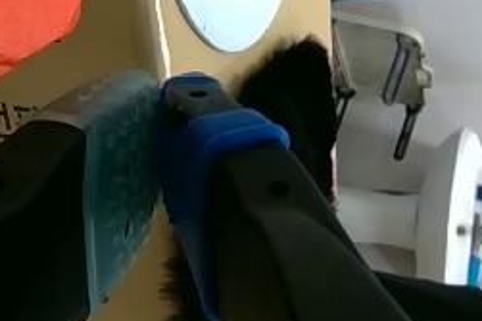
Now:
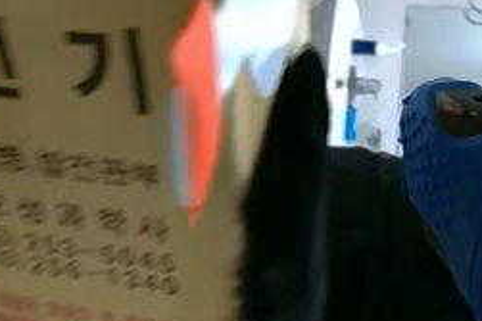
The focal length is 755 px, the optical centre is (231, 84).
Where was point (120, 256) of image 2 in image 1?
hidden
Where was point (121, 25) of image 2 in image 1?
out of view
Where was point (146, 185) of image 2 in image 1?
hidden
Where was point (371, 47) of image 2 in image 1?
out of view
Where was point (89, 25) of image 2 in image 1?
out of view
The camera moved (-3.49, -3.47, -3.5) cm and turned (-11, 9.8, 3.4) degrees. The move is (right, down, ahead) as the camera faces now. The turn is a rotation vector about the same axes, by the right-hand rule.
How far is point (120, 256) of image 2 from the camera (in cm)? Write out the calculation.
Same point in image 1: hidden, so can't triangulate
Depth ≈ 18.1 cm
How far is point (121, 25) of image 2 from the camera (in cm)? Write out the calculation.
Same point in image 1: out of view, so can't triangulate
Depth ≈ 14.2 cm
